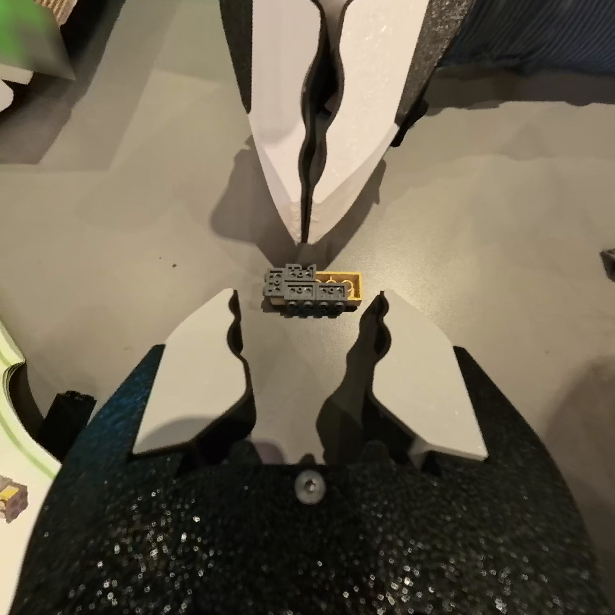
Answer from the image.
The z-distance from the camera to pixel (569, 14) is 14.4cm.
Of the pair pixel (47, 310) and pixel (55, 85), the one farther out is pixel (55, 85).
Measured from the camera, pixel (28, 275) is 15.9cm away.
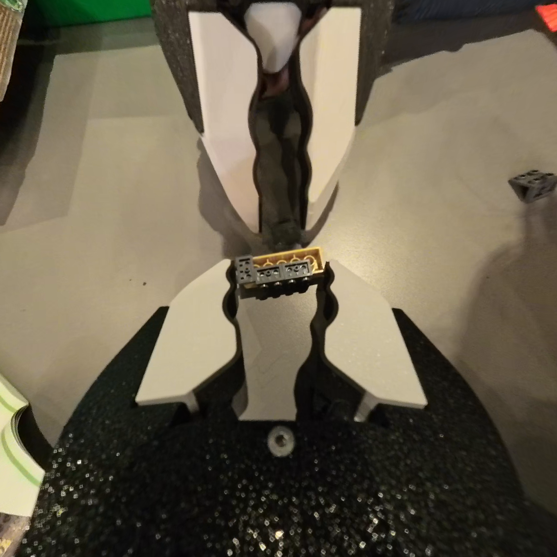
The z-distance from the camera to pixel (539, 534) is 10.1cm.
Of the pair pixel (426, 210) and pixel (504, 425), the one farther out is pixel (426, 210).
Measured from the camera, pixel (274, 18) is 10.8cm away.
